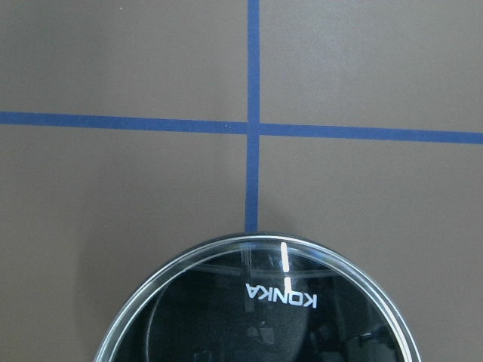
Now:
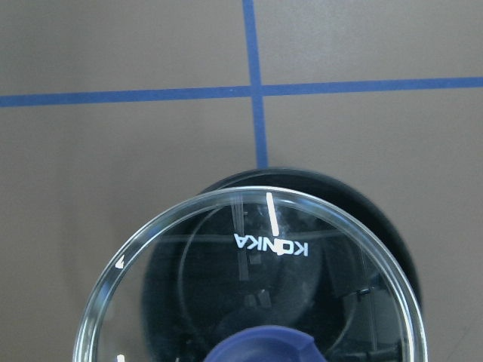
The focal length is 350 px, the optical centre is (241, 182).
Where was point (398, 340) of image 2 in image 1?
out of view
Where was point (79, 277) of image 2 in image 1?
out of view
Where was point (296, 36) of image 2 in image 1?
[301, 72]
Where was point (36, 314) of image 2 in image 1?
out of view
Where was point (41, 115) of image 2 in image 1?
out of view
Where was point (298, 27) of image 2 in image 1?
[304, 62]
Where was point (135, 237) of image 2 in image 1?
moved
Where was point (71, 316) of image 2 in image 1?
out of view
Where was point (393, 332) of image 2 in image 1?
out of view
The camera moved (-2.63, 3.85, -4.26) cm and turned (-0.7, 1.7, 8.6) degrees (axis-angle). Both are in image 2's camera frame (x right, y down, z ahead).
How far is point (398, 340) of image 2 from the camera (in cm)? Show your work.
Match in image 1: out of view, so can't triangulate
Estimated depth ≈ 20.8 cm
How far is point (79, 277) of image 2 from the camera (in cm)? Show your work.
Match in image 1: out of view, so can't triangulate
Estimated depth ≈ 30.4 cm
